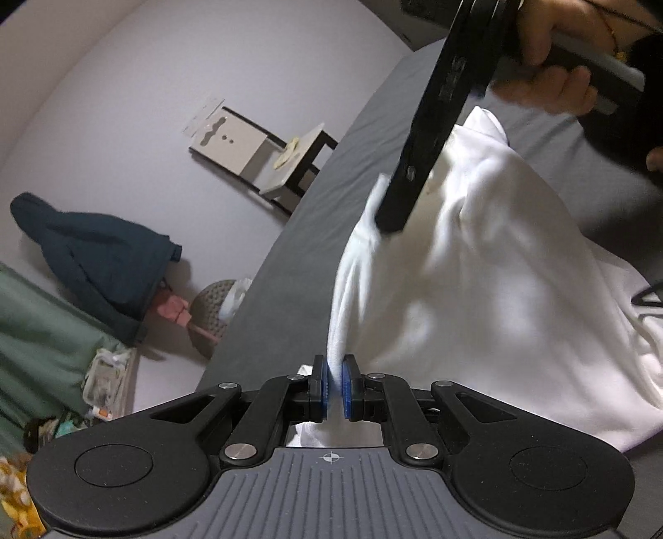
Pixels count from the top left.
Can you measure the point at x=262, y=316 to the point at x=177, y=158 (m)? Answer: 1.54
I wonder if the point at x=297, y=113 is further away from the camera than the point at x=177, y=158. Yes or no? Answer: Yes.
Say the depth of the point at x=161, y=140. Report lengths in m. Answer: 1.61
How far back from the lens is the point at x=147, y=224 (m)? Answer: 1.66
